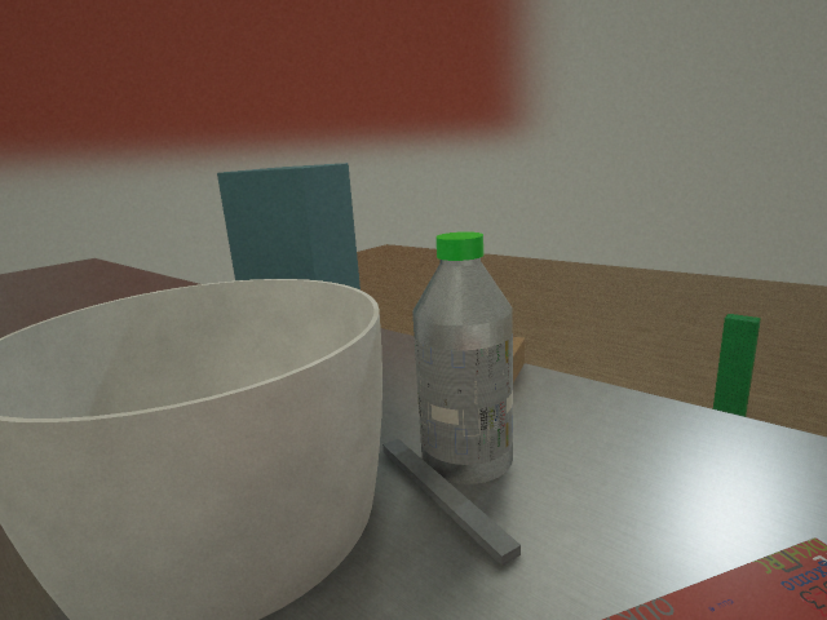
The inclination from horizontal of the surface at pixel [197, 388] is 82 deg.
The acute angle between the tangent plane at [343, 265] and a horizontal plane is 90 deg.
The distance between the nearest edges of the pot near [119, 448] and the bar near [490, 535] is 1.7 centimeters.
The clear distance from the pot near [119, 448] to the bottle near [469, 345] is 2.5 centimeters.
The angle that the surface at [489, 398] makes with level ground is 90 deg.
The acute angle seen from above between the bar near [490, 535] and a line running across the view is 58 deg.
